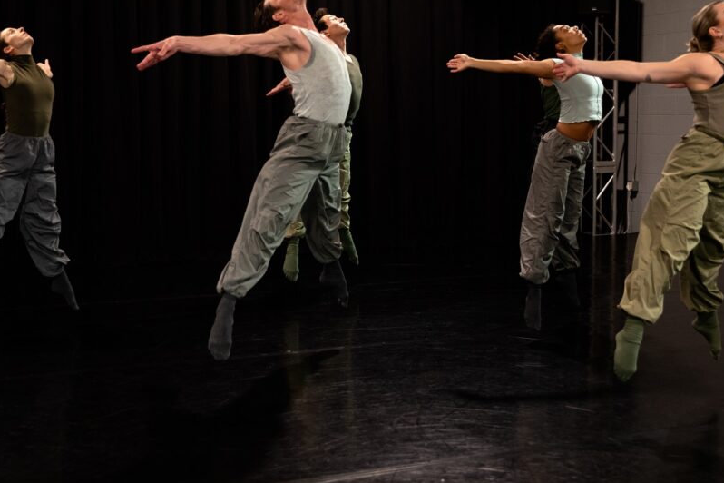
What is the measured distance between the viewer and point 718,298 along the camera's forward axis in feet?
11.3

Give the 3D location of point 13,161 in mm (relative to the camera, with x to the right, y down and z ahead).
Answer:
(-1685, -388, 4310)

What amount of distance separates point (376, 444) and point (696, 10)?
214 inches

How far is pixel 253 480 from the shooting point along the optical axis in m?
2.46

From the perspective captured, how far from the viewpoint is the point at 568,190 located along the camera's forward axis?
14.5 feet

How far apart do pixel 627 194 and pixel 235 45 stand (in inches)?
206

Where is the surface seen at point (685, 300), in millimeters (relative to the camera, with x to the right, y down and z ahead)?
(1266, 229, 3516)

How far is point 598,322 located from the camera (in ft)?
14.0

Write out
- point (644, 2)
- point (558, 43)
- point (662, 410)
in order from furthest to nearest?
1. point (644, 2)
2. point (558, 43)
3. point (662, 410)

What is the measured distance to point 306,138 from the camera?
3.68 metres

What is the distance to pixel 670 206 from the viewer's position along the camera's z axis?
3.21 meters

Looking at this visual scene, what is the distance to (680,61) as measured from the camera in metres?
3.09

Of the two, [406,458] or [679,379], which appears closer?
[406,458]

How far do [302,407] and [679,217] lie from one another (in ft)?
4.87

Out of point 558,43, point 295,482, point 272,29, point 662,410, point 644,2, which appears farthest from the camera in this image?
point 644,2

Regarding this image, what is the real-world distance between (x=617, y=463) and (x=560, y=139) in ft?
6.46

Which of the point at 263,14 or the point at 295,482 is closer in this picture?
the point at 295,482

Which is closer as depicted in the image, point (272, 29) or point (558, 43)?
point (272, 29)

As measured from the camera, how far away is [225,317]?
140 inches

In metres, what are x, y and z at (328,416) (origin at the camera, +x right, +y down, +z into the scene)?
(-0.11, 0.58, 2.98)

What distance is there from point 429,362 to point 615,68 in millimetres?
1355

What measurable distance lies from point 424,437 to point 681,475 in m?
0.75

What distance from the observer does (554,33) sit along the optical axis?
14.0 ft
